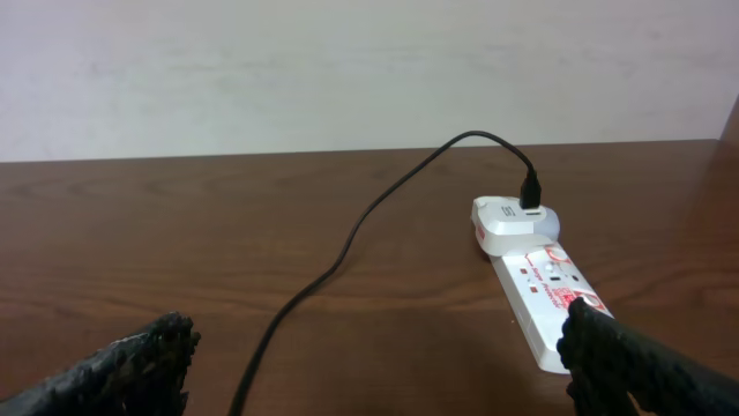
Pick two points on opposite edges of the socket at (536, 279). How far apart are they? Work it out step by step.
Physical size ≈ 6.7 cm
Opposite edges: (506, 294), (572, 262)
Apparent size = √((572 − 506)² + (294 − 262)²) = 73 px
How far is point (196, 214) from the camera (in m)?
0.475
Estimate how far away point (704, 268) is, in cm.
35.1
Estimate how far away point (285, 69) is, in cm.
56.0
